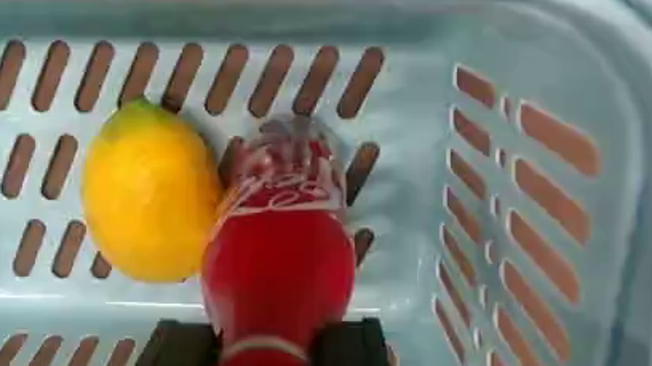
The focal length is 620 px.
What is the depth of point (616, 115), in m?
0.15
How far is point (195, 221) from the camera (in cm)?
27.2
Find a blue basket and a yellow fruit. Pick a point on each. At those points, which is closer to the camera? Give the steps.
Blue basket: pixel (576, 3), depth ≈ 11.9 cm
Yellow fruit: pixel (149, 190), depth ≈ 26.2 cm
Depths: 11.9 < 26.2
Answer: blue basket
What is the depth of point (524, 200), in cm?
20.7
